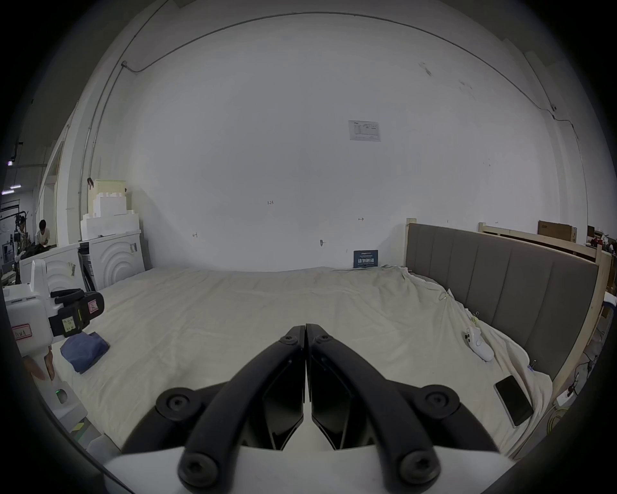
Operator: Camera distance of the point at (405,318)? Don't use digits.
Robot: five hundred thirty-eight millimetres
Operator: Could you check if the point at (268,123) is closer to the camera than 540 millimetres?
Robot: no
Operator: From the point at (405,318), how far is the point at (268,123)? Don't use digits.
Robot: one thousand three hundred eighty-nine millimetres
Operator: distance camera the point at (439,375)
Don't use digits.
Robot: two hundred eighty-eight millimetres
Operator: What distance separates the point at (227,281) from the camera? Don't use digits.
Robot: nine hundred eighty-six millimetres
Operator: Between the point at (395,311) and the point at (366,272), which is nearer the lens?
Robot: the point at (395,311)
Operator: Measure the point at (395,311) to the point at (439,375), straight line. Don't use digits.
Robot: three hundred ten millimetres
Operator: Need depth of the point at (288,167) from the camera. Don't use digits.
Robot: one thousand one hundred forty millimetres
